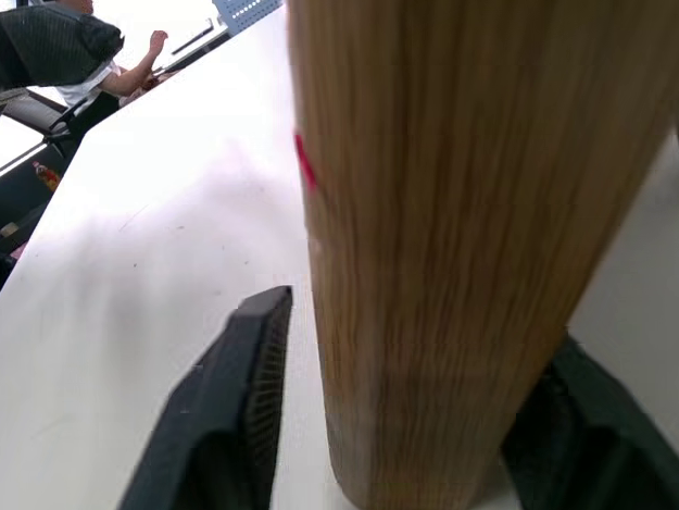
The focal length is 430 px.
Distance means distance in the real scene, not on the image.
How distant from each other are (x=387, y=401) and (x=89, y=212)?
0.354m

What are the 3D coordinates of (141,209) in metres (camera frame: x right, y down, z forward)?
(-0.138, -0.032, 0.297)

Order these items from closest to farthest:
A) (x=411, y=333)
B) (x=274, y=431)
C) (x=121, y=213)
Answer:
(x=411, y=333), (x=274, y=431), (x=121, y=213)

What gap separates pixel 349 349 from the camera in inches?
2.45

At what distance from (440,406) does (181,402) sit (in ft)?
0.127

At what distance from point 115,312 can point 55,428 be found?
0.200ft

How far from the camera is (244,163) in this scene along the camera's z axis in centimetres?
27.0

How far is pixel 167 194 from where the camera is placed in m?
0.294

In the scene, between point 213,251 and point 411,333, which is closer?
point 411,333

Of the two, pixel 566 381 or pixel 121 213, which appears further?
pixel 121 213

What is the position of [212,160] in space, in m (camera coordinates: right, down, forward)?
(-0.089, -0.066, 0.300)

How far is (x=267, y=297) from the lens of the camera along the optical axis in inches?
3.33

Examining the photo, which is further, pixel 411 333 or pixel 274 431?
pixel 274 431

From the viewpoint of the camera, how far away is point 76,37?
0.494 feet

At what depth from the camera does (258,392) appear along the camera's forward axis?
66mm

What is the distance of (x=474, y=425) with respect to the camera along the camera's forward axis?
67 mm

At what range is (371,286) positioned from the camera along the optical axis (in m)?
0.054

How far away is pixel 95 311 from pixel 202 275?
0.072m

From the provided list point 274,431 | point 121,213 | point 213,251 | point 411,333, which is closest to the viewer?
point 411,333

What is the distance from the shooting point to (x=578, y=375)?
6.3 cm

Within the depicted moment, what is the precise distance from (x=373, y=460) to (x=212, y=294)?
0.421 ft

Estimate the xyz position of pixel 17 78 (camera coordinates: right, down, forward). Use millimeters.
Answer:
(-129, -71, 169)

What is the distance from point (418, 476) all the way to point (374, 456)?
10 millimetres
